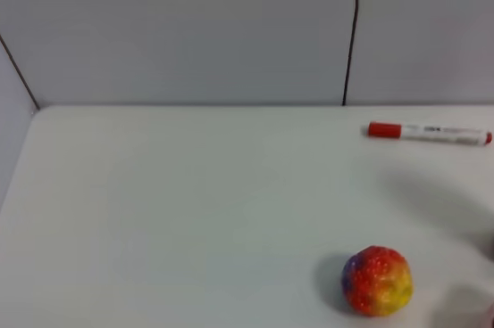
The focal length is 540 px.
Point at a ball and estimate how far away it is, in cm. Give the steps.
Position in the image: (377, 280)
Edge pixels: (371, 246), (382, 315)
Apparent size = √((382 − 371)² + (315 − 246)²) = 70 px
Physical size ≈ 6.3 cm
Depth = focal length × physical size / apparent size = 540 × 6.3 / 70 = 48.6 cm
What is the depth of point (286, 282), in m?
0.548
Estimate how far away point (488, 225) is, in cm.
58.3
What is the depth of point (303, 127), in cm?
66.8
